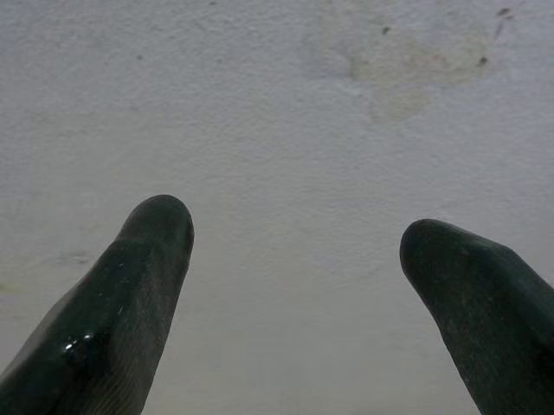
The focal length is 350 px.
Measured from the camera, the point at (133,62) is 7.4 in away.
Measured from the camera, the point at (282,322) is 13.7 in away.
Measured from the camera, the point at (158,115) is 8.2 in away.
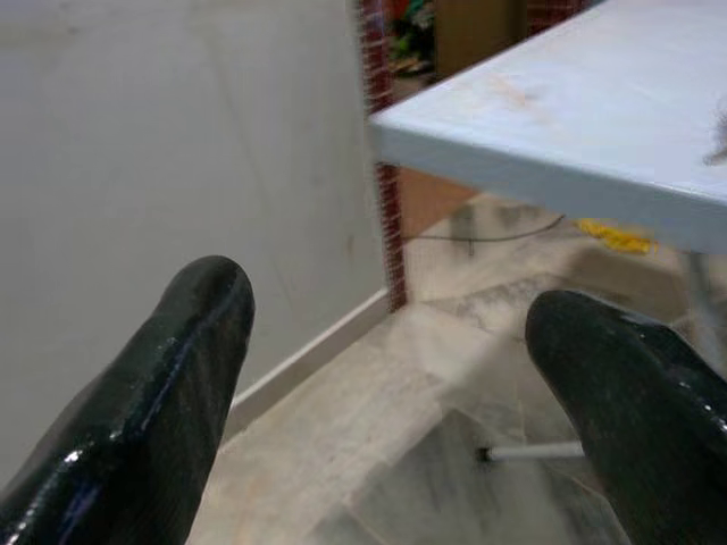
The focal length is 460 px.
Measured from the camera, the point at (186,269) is 3.7 in away.
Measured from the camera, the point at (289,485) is 37.3 in away.
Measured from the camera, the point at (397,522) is 34.1 in away.
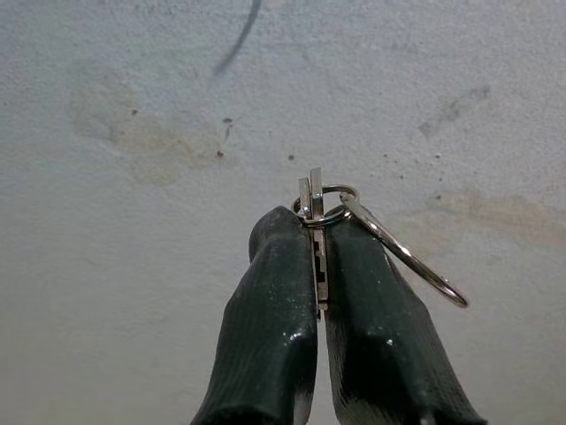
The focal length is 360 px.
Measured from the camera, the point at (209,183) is 10.3 in away.
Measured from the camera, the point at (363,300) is 2.5 in away.
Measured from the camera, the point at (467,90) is 8.7 in away.
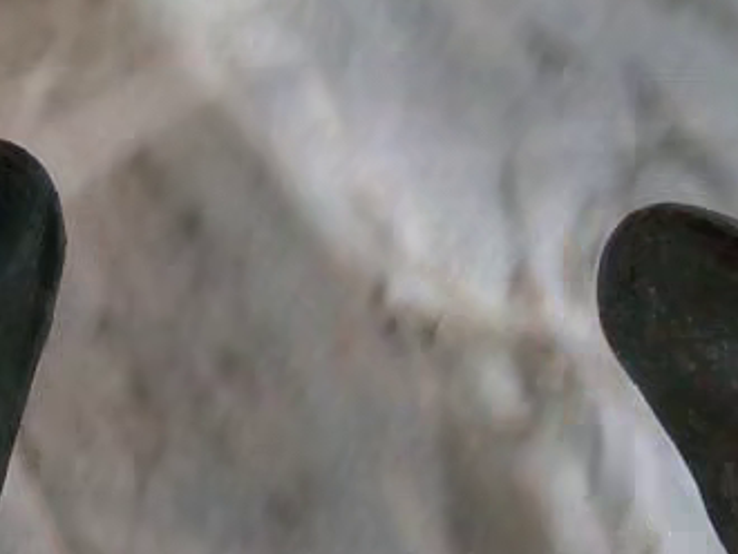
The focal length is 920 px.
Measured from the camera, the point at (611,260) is 4.1 in away.
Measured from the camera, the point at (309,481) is 29.2 in away.
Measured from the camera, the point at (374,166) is 31.5 in away.
